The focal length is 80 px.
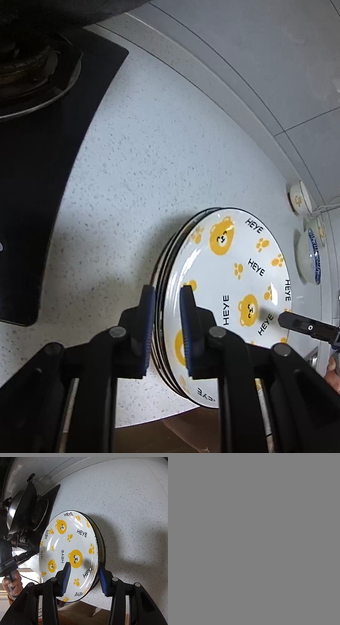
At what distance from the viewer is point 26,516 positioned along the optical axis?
28.6 cm

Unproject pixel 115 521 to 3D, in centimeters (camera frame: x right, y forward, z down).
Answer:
(7.5, 17.0, -4.6)

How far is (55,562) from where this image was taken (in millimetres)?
219

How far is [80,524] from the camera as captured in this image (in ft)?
0.567

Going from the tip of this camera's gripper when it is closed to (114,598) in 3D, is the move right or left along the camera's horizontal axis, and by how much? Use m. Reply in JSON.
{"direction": "right", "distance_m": 0.027}

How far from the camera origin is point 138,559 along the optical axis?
130 millimetres

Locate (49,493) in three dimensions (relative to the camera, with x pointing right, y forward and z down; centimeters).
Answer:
(-20.2, 37.9, -28.3)

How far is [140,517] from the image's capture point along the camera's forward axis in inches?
5.51

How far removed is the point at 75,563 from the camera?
186 millimetres

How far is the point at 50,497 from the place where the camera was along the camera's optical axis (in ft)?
1.195

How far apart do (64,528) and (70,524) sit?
0.023 metres

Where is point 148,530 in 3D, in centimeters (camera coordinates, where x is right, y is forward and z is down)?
(14.0, 12.7, -2.3)

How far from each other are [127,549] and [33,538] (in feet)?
1.362

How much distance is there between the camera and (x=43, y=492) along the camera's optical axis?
0.447 m

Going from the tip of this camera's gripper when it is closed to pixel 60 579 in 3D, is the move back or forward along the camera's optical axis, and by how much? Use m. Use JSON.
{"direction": "back", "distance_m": 0.048}

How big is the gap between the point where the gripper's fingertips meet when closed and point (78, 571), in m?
0.057

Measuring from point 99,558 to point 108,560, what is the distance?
0.062m

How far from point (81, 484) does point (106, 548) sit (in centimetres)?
27.0

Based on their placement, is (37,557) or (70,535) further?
(37,557)

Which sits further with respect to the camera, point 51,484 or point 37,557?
point 51,484

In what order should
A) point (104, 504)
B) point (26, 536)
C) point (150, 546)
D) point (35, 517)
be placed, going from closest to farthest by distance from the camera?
point (150, 546) < point (104, 504) < point (35, 517) < point (26, 536)

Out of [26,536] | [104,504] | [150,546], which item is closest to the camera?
[150,546]

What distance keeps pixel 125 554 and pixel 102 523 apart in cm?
9.3

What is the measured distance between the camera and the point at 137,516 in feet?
0.473

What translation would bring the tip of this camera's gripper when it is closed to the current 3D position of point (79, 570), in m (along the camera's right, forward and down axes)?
(-0.009, 0.046, 0.029)

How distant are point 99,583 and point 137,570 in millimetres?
91

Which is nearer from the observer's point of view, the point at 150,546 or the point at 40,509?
the point at 150,546
